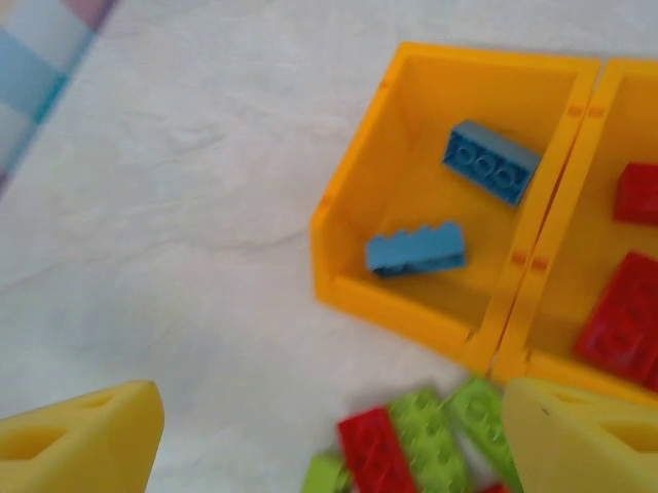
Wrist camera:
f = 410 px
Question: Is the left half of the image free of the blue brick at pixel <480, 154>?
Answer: yes

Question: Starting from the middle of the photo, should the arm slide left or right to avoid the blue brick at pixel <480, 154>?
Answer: left

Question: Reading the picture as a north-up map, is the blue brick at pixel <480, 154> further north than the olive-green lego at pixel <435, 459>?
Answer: yes

